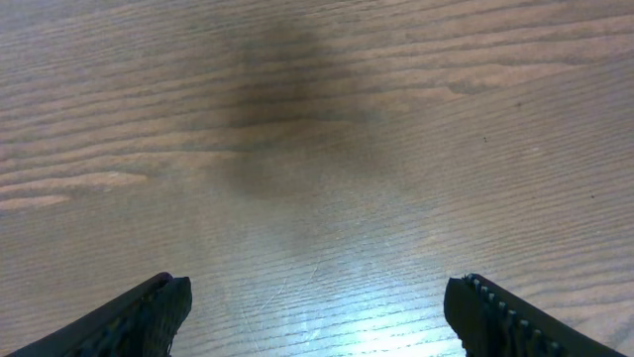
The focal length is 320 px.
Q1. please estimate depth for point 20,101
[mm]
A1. 249 mm

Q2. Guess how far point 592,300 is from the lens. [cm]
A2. 23.4 cm

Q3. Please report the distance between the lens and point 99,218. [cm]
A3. 24.1 cm

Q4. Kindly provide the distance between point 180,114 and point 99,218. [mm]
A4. 99 mm

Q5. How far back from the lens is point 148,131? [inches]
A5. 9.7 in

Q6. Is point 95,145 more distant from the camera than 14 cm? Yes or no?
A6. yes

